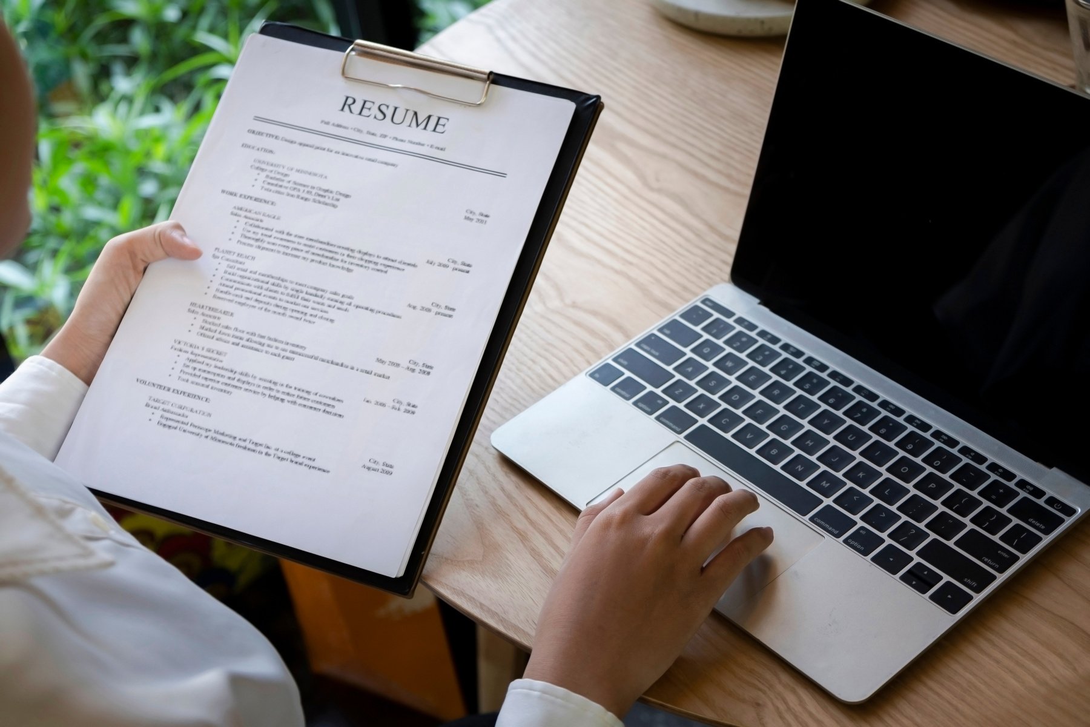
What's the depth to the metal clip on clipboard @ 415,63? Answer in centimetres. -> 84.5
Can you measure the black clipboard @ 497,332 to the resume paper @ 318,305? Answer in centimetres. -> 10.7
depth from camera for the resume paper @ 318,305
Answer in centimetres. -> 80.1
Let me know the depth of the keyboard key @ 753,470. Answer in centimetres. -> 78.4
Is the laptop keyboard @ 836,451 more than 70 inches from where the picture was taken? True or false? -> false
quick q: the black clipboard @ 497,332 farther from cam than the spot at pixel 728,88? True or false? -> false
